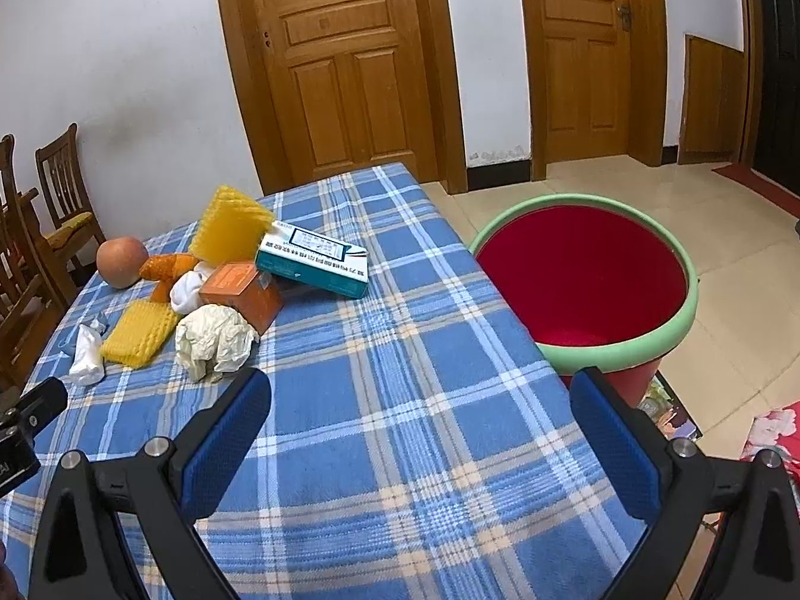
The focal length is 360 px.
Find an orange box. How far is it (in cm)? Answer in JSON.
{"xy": [243, 292], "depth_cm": 24.5}
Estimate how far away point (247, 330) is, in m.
0.24
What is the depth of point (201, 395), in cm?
21.8
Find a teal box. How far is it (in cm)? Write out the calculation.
Position in the image: (314, 257)
Endpoints: (261, 242), (368, 277)
Span in pixels = √((368 - 261)² + (277 - 242)²) = 113 px
True span ≈ 8.9 cm
Distance = focal length · true span / span in pixels = 360 · 8.9 / 113 = 28.4 cm
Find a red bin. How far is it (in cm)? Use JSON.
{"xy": [584, 281], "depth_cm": 45.5}
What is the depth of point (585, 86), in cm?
179.0
